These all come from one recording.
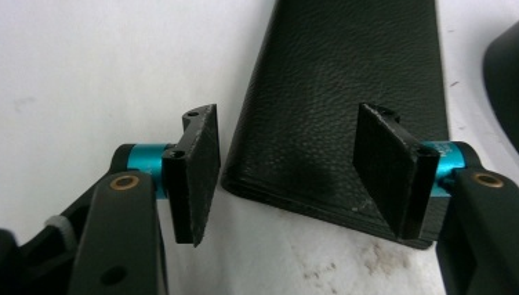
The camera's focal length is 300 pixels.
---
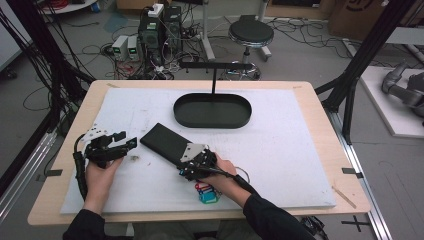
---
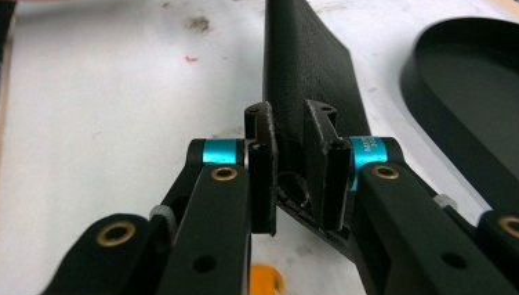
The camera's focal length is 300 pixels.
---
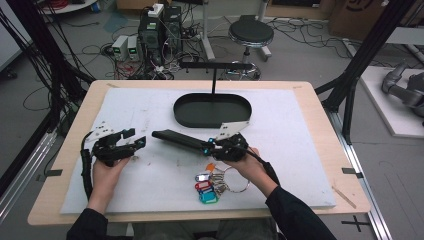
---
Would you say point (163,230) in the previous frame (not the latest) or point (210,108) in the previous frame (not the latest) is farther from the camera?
point (210,108) in the previous frame (not the latest)
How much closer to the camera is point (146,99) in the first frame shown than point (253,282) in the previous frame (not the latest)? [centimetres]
3.2cm
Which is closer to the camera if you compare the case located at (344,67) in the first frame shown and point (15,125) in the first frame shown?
point (15,125) in the first frame shown
